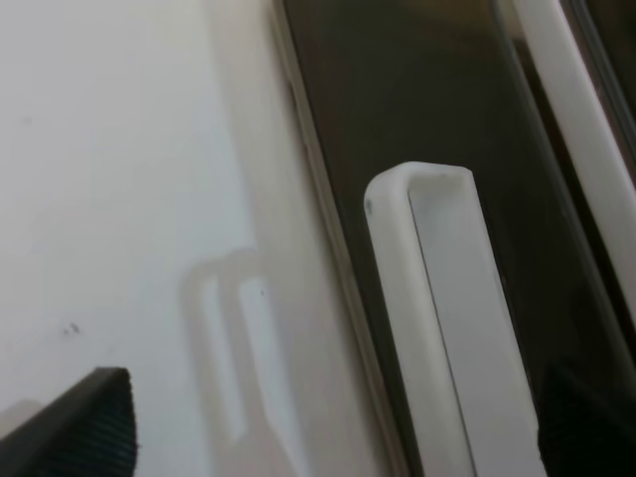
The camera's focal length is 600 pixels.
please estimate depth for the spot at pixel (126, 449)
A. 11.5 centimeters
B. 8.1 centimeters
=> A. 11.5 centimeters
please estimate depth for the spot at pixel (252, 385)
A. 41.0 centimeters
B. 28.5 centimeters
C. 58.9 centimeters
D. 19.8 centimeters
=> D. 19.8 centimeters
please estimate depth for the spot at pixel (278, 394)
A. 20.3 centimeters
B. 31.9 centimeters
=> A. 20.3 centimeters
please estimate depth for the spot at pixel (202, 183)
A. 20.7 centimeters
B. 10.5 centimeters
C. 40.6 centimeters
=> A. 20.7 centimeters
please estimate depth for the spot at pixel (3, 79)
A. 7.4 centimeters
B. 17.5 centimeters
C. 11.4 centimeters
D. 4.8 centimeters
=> B. 17.5 centimeters
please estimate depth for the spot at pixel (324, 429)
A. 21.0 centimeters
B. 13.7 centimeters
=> A. 21.0 centimeters
